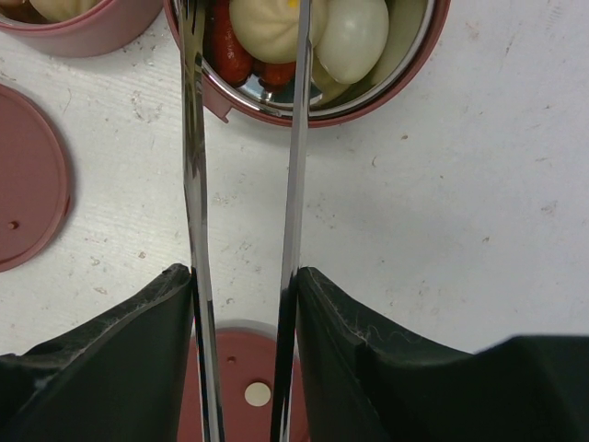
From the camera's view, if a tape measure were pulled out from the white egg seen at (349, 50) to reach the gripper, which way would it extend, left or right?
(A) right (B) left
B
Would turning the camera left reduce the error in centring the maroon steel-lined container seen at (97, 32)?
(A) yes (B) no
A
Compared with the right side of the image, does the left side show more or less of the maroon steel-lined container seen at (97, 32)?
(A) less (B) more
B
